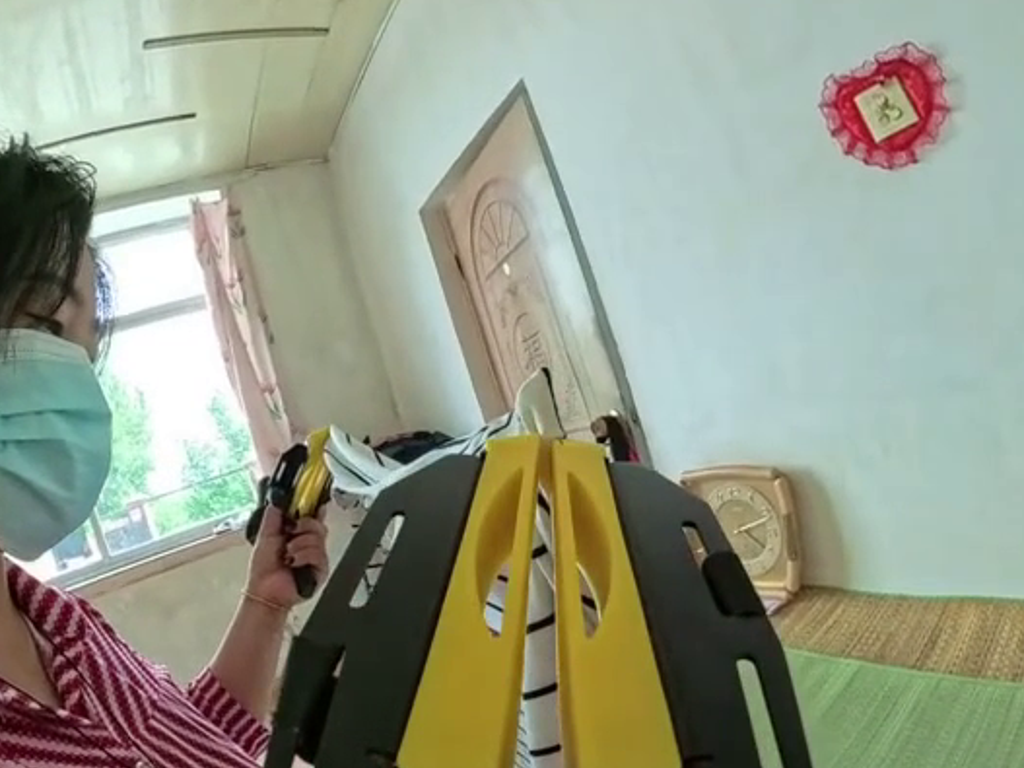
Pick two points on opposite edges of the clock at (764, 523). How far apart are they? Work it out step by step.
Real size ≈ 31.2 cm
Endpoints: (723, 466), (799, 572)
Apparent size = √((799 - 723)² + (572 - 466)²) = 130 px
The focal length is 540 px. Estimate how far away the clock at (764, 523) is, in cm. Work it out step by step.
Distance from the camera = focal length · real size / apparent size = 540 · 31.2 / 130 = 129.6 cm
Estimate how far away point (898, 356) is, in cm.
90.2
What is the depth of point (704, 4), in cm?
92.4
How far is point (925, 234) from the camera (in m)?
0.780
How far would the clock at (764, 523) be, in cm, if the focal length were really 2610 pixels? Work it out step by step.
Distance from the camera = focal length · real size / apparent size = 2610 · 31.2 / 130 = 626.4 cm
